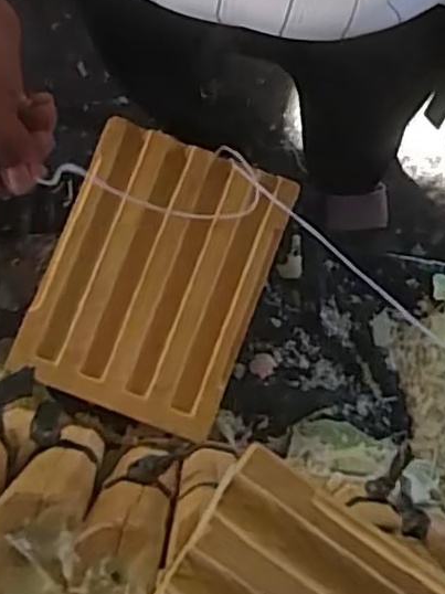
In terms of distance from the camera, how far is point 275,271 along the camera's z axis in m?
0.60

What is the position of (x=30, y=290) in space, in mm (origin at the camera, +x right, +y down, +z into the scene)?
(-157, -8, 601)

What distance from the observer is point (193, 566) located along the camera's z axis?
0.38 metres

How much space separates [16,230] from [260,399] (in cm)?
24.4

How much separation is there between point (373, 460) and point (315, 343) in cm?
9.8

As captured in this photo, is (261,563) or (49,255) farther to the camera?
(49,255)

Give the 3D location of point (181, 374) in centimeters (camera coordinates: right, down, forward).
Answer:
(-3.2, 5.7, 58.6)

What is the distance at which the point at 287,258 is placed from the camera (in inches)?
23.77

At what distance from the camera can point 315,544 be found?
375 millimetres

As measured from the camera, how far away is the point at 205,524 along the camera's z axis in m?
0.37

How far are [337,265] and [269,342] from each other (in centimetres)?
8.5

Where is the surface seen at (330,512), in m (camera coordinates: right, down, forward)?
(0.051, 0.097, 0.363)

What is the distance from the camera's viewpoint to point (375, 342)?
609mm

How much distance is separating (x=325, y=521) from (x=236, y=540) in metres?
0.04

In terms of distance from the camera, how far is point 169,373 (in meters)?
0.59

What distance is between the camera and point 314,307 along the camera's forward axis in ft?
1.99

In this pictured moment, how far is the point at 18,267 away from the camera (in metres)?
0.60

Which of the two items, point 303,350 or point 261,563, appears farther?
point 303,350

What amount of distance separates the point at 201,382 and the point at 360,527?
23.9cm

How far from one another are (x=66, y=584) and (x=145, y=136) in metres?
0.33
